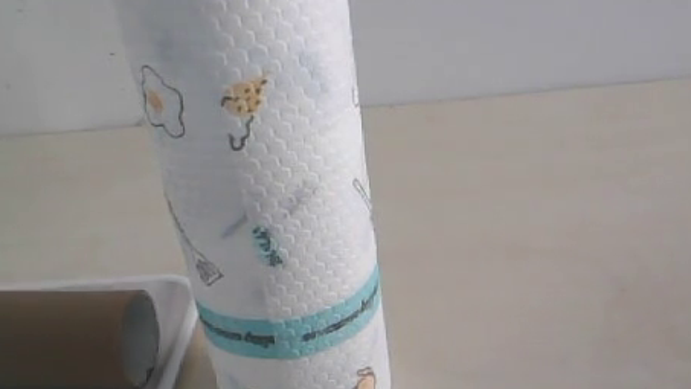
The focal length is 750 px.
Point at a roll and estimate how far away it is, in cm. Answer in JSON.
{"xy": [232, 16], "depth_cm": 23.6}
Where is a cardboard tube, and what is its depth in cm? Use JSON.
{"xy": [2, 339], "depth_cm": 37.1}
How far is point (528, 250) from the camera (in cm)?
47.3
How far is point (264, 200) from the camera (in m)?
0.272
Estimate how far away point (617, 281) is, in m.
0.439
